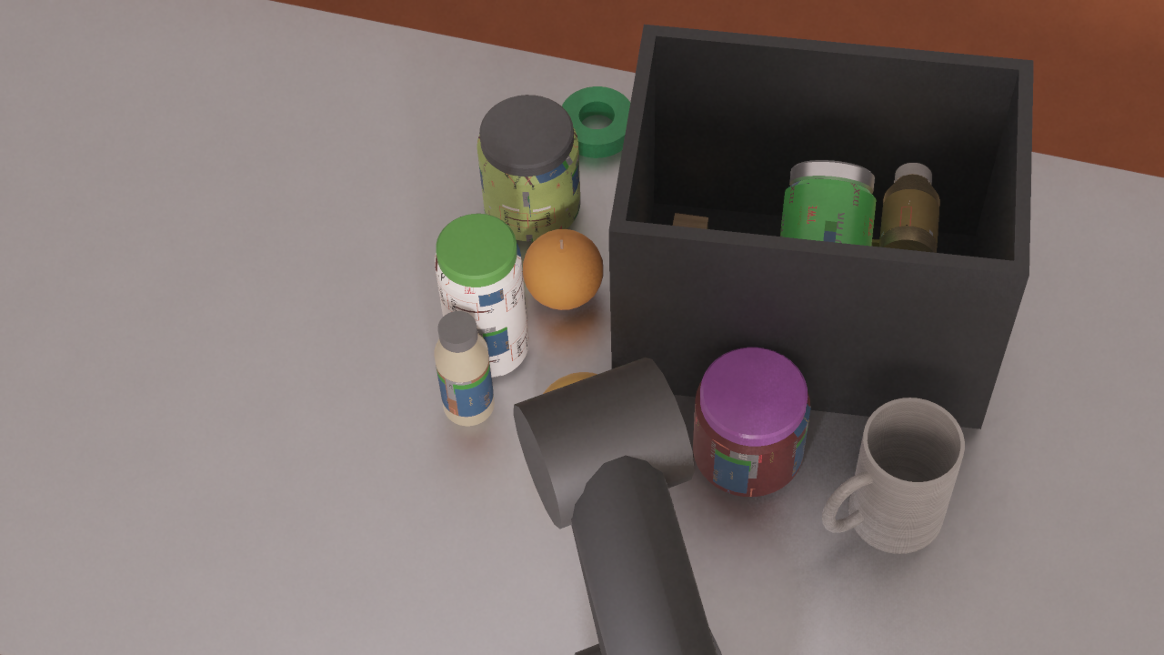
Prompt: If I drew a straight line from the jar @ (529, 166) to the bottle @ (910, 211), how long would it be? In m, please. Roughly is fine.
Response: 0.3 metres

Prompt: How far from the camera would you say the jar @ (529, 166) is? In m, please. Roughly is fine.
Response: 1.5 metres

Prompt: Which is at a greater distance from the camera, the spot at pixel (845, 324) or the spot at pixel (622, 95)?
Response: The spot at pixel (622, 95)

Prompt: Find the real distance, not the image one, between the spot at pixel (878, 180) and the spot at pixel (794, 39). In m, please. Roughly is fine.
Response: 0.2 metres

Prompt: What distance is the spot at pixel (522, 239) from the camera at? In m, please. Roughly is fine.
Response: 1.6 metres

